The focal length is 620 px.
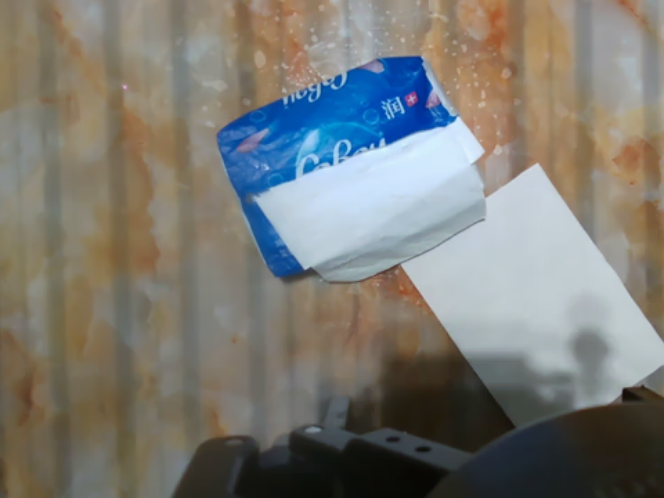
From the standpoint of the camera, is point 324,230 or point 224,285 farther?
point 224,285

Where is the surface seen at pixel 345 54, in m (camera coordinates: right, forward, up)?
(0.009, 0.425, 0.132)

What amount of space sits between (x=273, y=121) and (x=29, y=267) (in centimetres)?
20.0

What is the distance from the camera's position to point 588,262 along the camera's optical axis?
41.5 cm

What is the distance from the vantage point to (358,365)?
0.428 m

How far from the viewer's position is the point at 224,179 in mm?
433

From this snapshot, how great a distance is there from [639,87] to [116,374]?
40.5cm

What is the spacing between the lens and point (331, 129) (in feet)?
1.273

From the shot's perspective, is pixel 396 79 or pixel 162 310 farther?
pixel 162 310

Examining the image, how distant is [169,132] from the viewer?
435mm

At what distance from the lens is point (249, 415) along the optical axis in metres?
0.434

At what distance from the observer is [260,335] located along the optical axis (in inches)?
17.04

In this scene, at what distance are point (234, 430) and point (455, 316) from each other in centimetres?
17.1

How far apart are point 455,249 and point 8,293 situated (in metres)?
0.306

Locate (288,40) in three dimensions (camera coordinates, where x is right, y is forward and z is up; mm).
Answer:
(-29, 428, 141)

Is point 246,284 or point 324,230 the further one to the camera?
point 246,284

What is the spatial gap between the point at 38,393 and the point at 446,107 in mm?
334

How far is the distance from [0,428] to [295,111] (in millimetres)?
296

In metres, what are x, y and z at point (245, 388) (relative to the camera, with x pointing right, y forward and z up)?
(-0.059, 0.434, -0.095)

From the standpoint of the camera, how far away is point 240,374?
0.434m

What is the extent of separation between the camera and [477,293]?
0.420 metres
